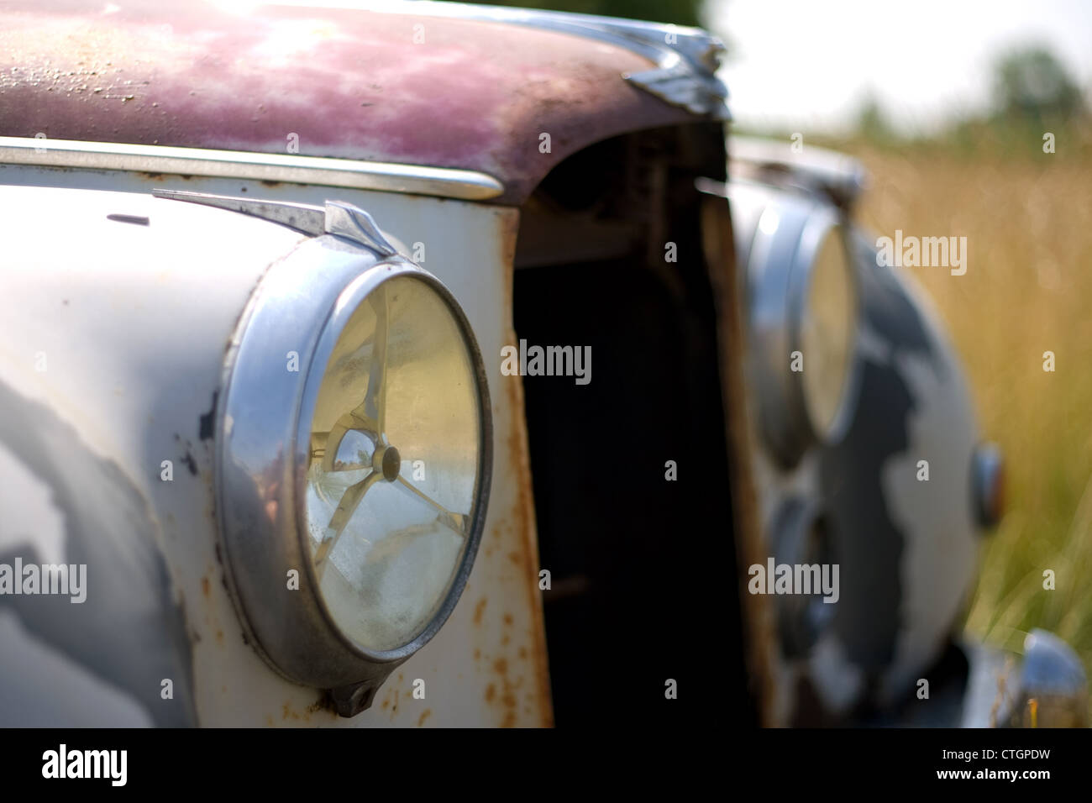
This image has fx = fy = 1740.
Q: Figure out the length of the car headlight at (x=352, y=462). In mm, please.
A: ~241 mm.
Q: How long does the chrome headlight bezel at (x=284, y=458) measure from end to end? In mm, please.
A: ~207 mm.
Q: ok so the reflector spoke at (x=378, y=364) or the headlight glass lens at (x=392, y=465), which is the big one
A: The headlight glass lens.
Q: How far away does the headlight glass lens at (x=392, y=465) sit from the point where this was shot? In mm, please.
A: ~859 mm.
Q: Measure the second headlight at (x=803, y=326) for me, longest side. In mm, please.
A: ~217 mm.
Q: Between the second headlight at (x=803, y=326) and the car headlight at (x=352, y=462), how far is it? In mm, please.
A: ~639 mm.
